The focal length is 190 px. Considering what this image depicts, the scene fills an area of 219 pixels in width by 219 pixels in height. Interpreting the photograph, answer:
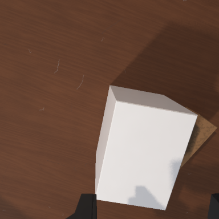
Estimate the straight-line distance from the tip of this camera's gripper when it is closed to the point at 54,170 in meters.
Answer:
0.210

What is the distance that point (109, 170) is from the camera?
0.590 feet

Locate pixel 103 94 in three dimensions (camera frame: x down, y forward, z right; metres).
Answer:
(-0.020, 0.252, -0.008)

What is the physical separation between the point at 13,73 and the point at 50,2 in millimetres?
98

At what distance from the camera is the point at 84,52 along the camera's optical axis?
0.776 ft

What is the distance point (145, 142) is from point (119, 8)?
0.522 feet

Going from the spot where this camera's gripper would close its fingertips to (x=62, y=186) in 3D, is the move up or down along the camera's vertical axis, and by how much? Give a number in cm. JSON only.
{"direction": "down", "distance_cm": 6.8}

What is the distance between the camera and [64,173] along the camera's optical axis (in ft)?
0.923

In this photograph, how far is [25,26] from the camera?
8.82 inches

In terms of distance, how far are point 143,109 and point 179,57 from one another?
0.119m

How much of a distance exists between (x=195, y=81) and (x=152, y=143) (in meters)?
0.128

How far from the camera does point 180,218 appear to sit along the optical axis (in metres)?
0.315

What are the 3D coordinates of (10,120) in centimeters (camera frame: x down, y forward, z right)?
(1.5, 25.4, -13.7)

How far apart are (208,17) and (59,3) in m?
0.179

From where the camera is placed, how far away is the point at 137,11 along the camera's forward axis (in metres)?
0.228

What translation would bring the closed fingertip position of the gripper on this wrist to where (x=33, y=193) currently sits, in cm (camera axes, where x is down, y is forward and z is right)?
(8.1, 18.7, -14.0)

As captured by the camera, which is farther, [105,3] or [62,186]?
[62,186]

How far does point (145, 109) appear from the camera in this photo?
0.543ft

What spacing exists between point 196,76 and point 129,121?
139 mm

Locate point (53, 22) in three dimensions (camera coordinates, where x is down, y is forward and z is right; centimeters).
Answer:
(-10.5, 22.5, -6.8)

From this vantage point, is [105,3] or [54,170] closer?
[105,3]

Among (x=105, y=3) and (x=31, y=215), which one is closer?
(x=105, y=3)

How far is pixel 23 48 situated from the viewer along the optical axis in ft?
0.756

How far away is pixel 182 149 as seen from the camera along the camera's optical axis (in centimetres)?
17.8
